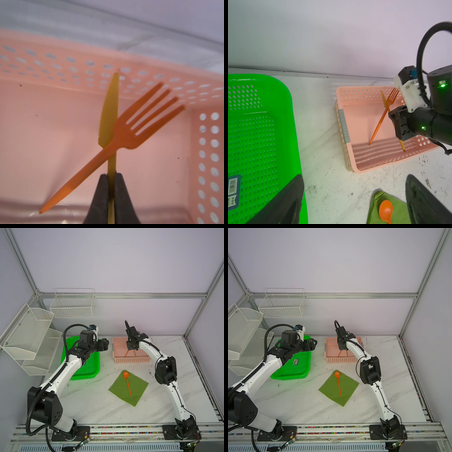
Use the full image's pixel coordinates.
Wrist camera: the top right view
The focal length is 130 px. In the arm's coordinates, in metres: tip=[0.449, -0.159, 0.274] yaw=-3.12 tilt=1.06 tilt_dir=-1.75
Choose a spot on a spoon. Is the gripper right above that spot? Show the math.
Spoon: at (385, 210)
Spot straight below the gripper: (318, 192)
Gap right in the picture ~ 0.166 m
Gap up in the picture ~ -0.038 m
Picture right, in the arm's axes = (cos(yaw), sin(yaw)) = (cos(-3.12), sin(-3.12)) = (-1.000, -0.022)
Picture up, in the arm's axes = (-sin(yaw), cos(yaw)) = (0.022, -1.000)
Move = gap right * picture right + gap up * picture up = 0.166 * (-1.000, -0.022) + (-0.038) * (0.022, -1.000) = (-0.167, 0.034) m
Target = tip + move = (0.449, -0.159) + (-0.167, 0.034) = (0.282, -0.125) m
Length of the move = sqrt((-0.167)**2 + 0.034**2) = 0.170 m
Lined up (within 0.02 m)? 0.170 >= 0.02, so no
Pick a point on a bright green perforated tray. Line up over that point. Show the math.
Bright green perforated tray: at (238, 126)
Spot straight below the gripper: (318, 192)
Gap right in the picture ~ -0.202 m
Gap up in the picture ~ 0.122 m
Picture right, in the arm's axes = (cos(yaw), sin(yaw)) = (cos(-3.12), sin(-3.12)) = (-1.000, -0.022)
Picture up, in the arm's axes = (-sin(yaw), cos(yaw)) = (0.022, -1.000)
Move = gap right * picture right + gap up * picture up = -0.202 * (-1.000, -0.022) + 0.122 * (0.022, -1.000) = (0.205, -0.118) m
Target = tip + move = (0.449, -0.159) + (0.205, -0.118) = (0.654, -0.277) m
Length of the move = sqrt(0.205**2 + (-0.118)**2) = 0.237 m
Already lined up (within 0.02 m)? 0.237 >= 0.02, so no
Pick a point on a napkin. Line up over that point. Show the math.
Napkin: at (398, 208)
Spot straight below the gripper: (318, 192)
Gap right in the picture ~ 0.210 m
Gap up in the picture ~ -0.036 m
Picture right, in the arm's axes = (cos(yaw), sin(yaw)) = (cos(-3.12), sin(-3.12)) = (-1.000, -0.022)
Picture up, in the arm's axes = (-sin(yaw), cos(yaw)) = (0.022, -1.000)
Move = gap right * picture right + gap up * picture up = 0.210 * (-1.000, -0.022) + (-0.036) * (0.022, -1.000) = (-0.211, 0.031) m
Target = tip + move = (0.449, -0.159) + (-0.211, 0.031) = (0.238, -0.128) m
Length of the move = sqrt((-0.211)**2 + 0.031**2) = 0.213 m
Already lined up (within 0.02 m)? 0.213 >= 0.02, so no
